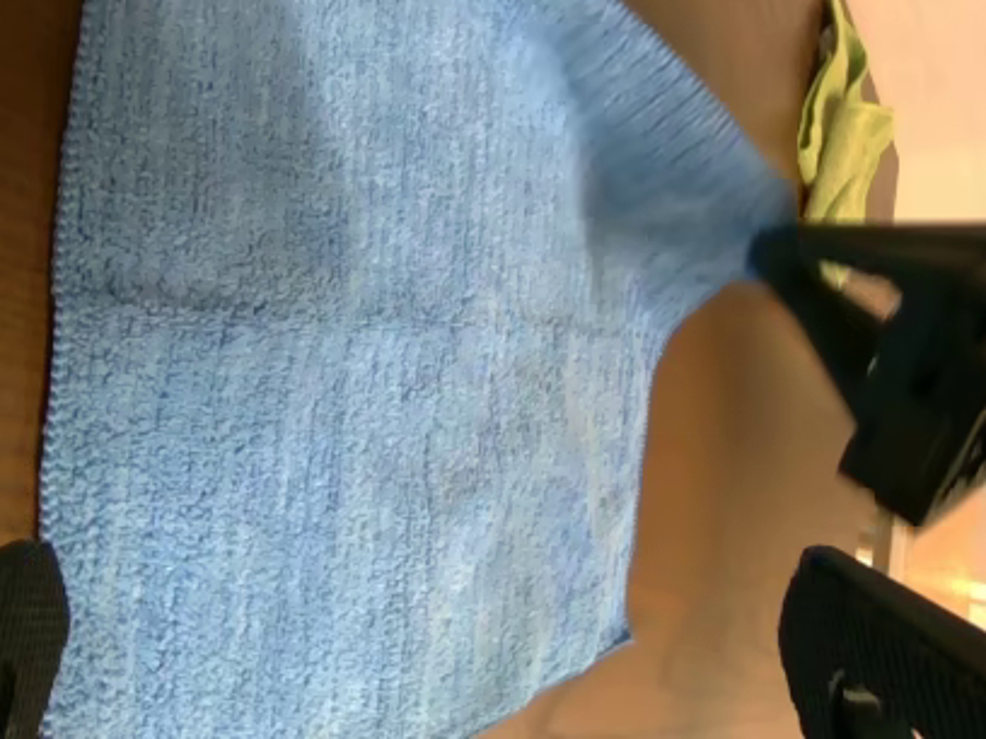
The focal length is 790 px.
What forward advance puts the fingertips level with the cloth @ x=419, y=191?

170 mm

